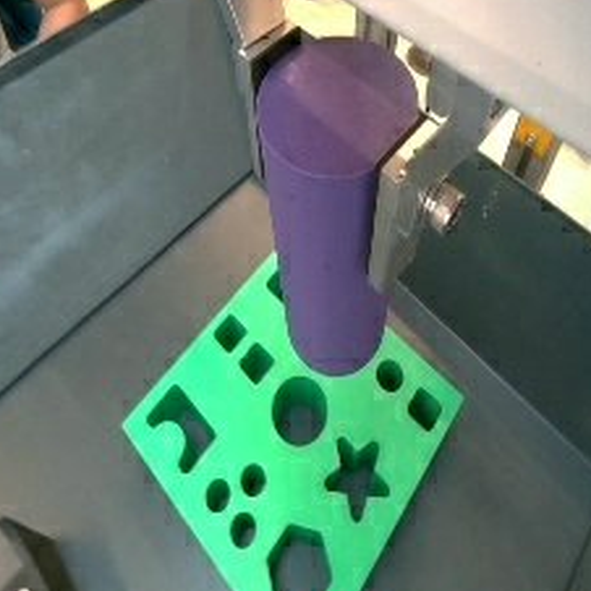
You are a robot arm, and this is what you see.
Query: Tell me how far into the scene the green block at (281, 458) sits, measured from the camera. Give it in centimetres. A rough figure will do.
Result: 36 centimetres.
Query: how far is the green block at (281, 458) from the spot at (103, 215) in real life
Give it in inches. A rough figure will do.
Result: 12 inches.
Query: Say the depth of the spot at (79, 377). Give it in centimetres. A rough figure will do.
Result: 46 centimetres.
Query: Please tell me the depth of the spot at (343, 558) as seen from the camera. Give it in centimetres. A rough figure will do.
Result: 33 centimetres.
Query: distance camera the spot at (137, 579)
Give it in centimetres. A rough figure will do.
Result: 37 centimetres.
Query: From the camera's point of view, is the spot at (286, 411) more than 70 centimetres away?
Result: Nope.
